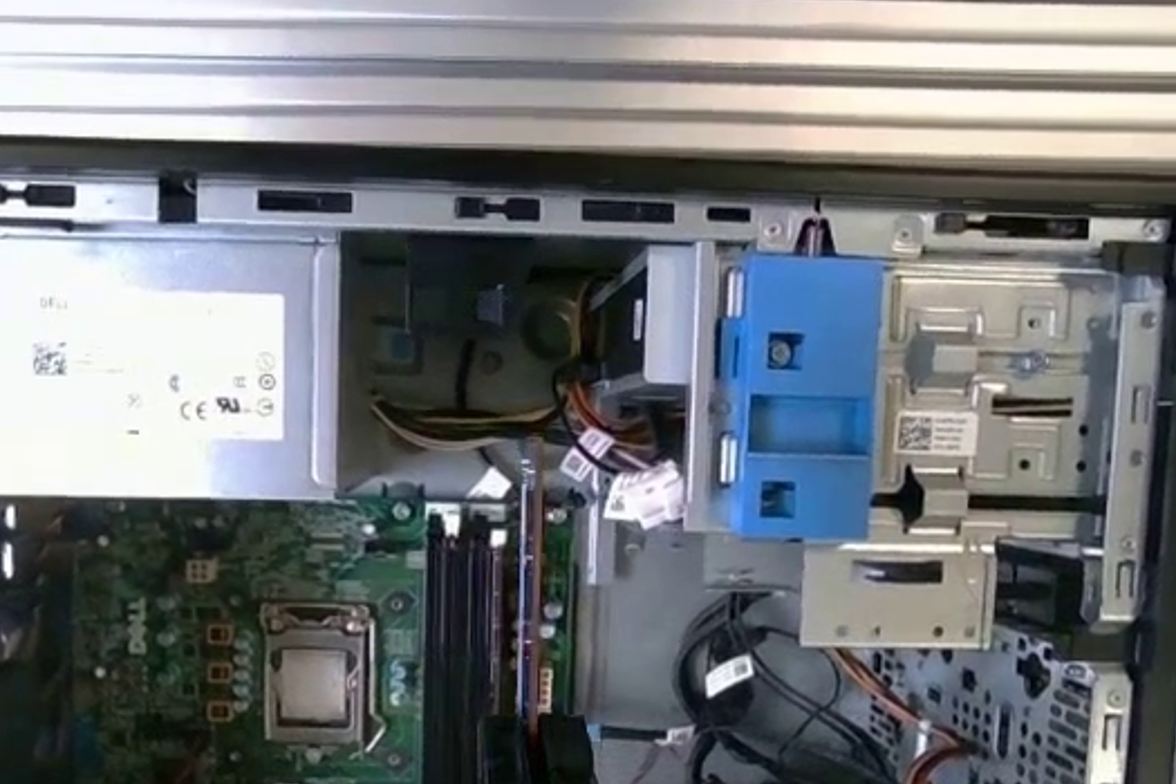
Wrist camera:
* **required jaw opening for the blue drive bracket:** 45 millimeters
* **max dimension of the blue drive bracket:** 81 millimeters
